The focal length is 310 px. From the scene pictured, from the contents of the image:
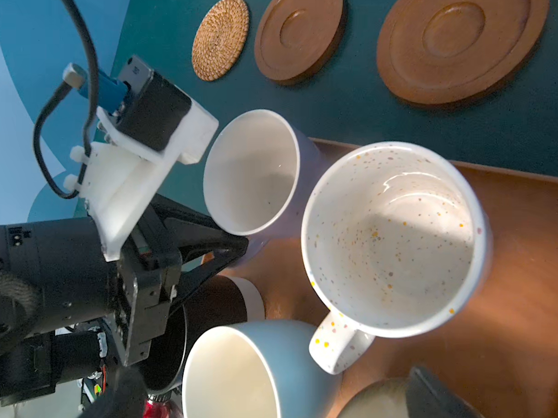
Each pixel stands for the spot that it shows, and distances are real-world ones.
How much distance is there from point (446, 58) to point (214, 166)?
0.19m

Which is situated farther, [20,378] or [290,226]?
[20,378]

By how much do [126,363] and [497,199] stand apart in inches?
9.91

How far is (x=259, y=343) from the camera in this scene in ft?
0.60

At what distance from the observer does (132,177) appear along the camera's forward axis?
0.15m

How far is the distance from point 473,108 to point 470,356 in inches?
6.31

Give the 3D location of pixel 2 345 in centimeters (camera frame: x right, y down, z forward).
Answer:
(-12.6, 5.8, 13.5)

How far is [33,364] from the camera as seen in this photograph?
381 millimetres

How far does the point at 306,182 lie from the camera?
21.3 centimetres

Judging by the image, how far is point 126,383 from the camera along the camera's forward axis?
0.280 feet

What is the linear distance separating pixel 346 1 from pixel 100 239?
0.30 m

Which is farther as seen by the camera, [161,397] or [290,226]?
[161,397]

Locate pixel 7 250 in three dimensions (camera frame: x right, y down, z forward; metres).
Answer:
(-0.123, 0.018, 0.135)

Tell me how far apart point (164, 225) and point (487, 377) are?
22.1 cm

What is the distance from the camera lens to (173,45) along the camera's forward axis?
0.49m

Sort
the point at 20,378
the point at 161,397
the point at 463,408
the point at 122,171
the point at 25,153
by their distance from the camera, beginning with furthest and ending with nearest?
1. the point at 25,153
2. the point at 20,378
3. the point at 161,397
4. the point at 122,171
5. the point at 463,408

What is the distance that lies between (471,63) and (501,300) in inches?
6.02

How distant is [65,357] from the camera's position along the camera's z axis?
0.42 metres

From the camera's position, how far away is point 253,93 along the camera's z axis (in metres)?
0.36

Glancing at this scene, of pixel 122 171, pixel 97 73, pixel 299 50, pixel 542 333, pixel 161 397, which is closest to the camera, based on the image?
pixel 97 73

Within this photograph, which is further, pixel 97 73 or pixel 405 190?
pixel 405 190

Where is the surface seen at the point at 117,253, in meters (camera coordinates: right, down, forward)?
(-0.084, 0.022, 0.157)

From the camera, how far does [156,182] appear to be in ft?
0.50
